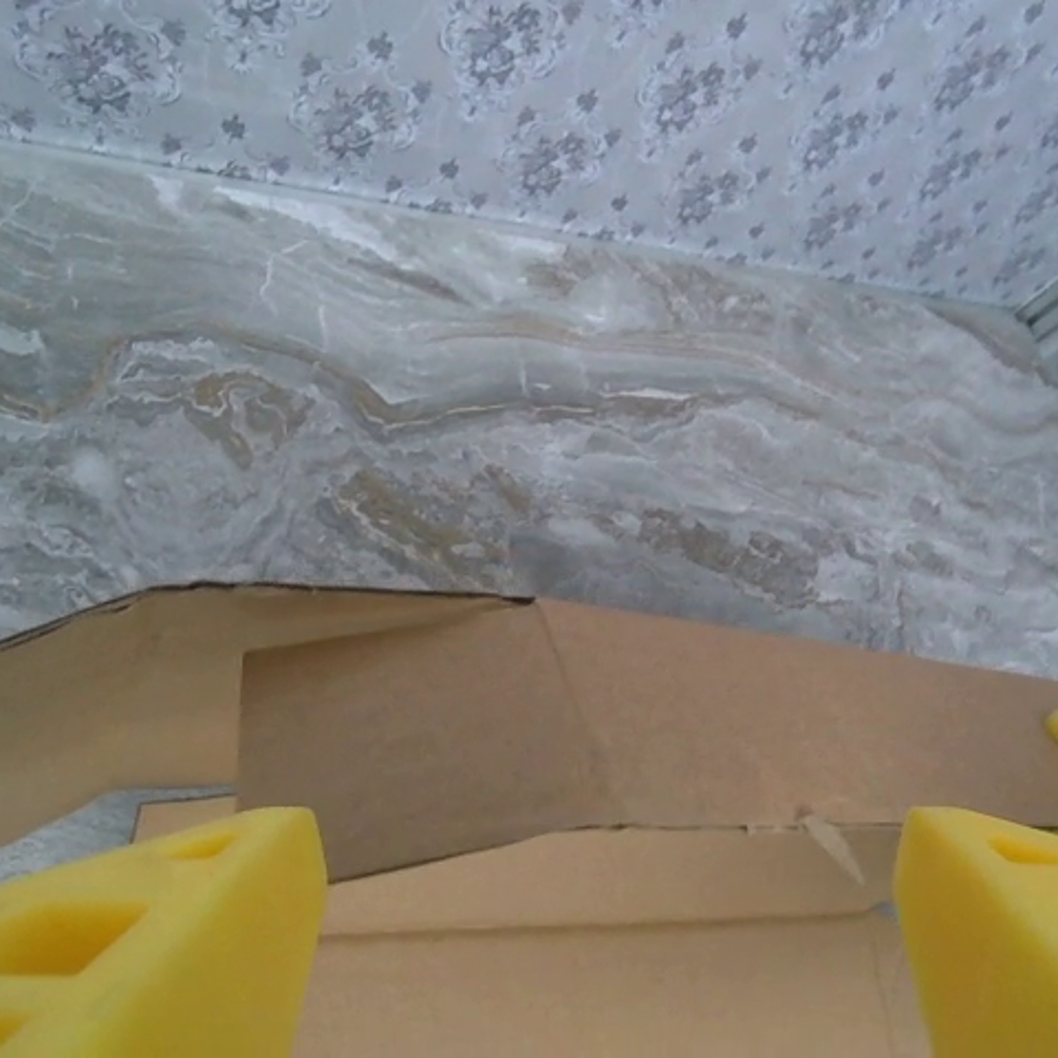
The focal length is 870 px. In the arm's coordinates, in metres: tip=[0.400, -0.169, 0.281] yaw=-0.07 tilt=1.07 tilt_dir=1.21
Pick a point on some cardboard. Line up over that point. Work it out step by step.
Cardboard: pixel (543, 728)
Going straight down, the gripper lands at: (258, 991)
Offset right in the image ~ 0.005 m
Offset up in the image ~ 0.024 m
Image right, in the arm's axes = (cos(yaw), sin(yaw)) = (cos(-0.07), sin(-0.07)) = (0.998, -0.070)
Image up, in the arm's axes = (-sin(yaw), cos(yaw)) = (0.070, 0.998)
Move = offset right * image right + offset up * image up = 0.005 * (0.998, -0.070) + 0.024 * (0.070, 0.998) = (0.007, 0.024) m
New position = tip + move = (0.400, -0.169) + (0.007, 0.024) = (0.407, -0.145) m
Length of the move = sqrt(0.007**2 + 0.024**2) = 0.025 m
Lined up before moving (within 0.02 m)? 0.025 >= 0.02, so no
